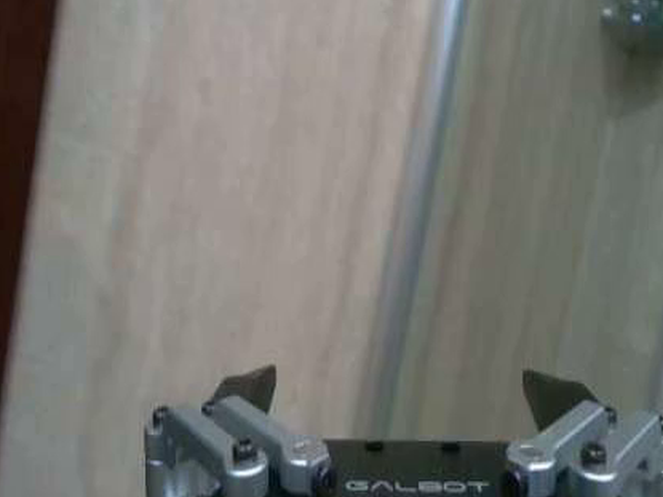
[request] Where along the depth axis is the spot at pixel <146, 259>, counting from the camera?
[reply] Roughly 549 mm.
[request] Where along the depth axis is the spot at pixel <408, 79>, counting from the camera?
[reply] Roughly 761 mm.
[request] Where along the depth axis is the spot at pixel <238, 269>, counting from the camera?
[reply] Roughly 624 mm.
